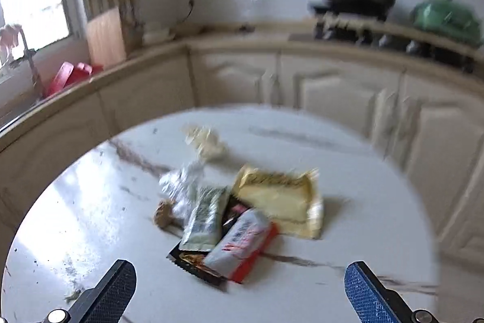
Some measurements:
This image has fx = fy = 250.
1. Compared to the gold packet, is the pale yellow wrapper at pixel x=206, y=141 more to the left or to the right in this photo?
left
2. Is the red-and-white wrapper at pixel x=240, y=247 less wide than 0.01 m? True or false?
False.
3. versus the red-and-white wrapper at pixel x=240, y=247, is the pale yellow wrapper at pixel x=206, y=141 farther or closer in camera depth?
farther
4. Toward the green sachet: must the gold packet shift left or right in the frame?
left
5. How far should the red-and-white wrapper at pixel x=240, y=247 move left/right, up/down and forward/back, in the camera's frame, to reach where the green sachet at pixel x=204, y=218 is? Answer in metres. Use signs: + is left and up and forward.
(+0.036, +0.022, +0.029)
